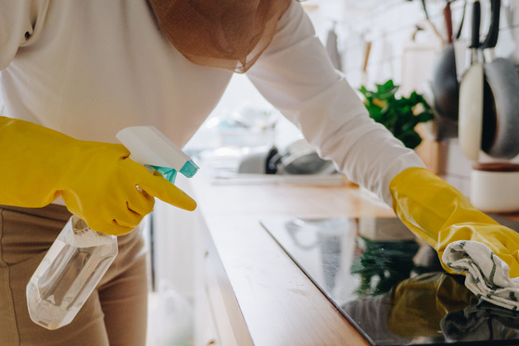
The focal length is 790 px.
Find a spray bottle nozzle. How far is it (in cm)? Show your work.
Location: (157, 152)
Edge pixels: (120, 130), (194, 174)
Span in pixels = √((194 - 120)² + (174 - 130)²) = 86 px
Physical span ≈ 10.0 cm
Depth = focal length · physical span / span in pixels = 790 · 10.0 / 86 = 91.9 cm
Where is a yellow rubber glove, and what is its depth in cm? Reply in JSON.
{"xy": [65, 174], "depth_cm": 91.6}
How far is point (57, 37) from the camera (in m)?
1.03
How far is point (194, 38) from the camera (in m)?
1.10
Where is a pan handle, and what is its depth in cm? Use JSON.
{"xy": [494, 11], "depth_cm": 162.3}
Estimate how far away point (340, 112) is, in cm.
129.5
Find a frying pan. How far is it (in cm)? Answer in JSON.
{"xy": [502, 94], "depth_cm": 160.2}
